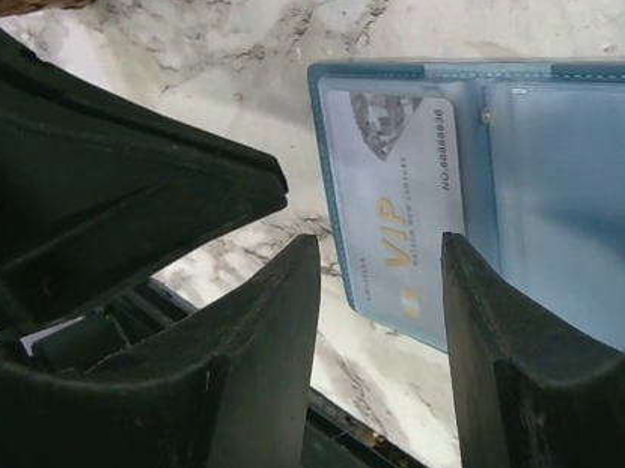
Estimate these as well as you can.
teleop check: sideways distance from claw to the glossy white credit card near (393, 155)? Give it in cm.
0.3 cm to the right, approximately.

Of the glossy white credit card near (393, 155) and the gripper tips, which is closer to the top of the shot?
The glossy white credit card near (393, 155) is nearer the top of the shot than the gripper tips.

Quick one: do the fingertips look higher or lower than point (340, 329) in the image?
In the image, the fingertips appear higher than point (340, 329).

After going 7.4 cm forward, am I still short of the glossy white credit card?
nope

